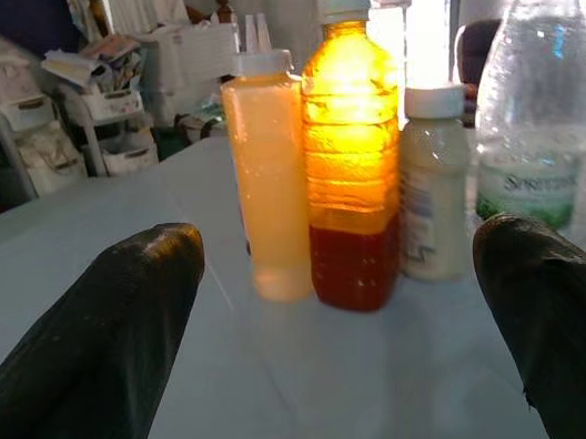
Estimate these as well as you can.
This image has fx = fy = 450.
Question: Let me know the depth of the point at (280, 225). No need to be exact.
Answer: Around 12 in.

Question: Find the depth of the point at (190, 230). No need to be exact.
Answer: Around 4 in.

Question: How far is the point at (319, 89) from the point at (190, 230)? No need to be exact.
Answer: Around 7 in.

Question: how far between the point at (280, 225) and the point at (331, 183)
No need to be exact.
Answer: Around 2 in.

